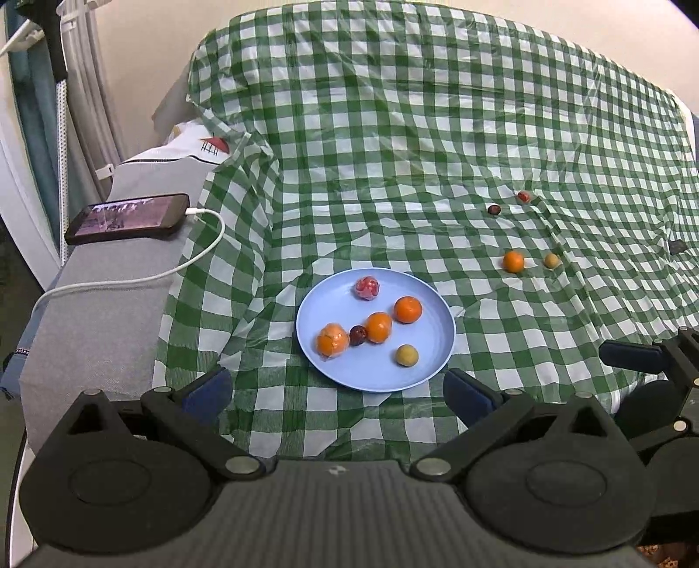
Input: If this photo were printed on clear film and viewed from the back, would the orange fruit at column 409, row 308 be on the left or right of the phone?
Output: left
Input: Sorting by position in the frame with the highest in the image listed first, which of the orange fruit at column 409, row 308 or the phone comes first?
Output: the phone
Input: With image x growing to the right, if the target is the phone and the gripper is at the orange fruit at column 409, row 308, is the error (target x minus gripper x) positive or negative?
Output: negative
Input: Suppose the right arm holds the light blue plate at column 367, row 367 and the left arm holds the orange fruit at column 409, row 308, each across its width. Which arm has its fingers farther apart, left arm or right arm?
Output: right arm
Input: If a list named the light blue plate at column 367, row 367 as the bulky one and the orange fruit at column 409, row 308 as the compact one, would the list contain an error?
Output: no
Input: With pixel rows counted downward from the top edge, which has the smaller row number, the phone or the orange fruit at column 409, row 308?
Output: the phone
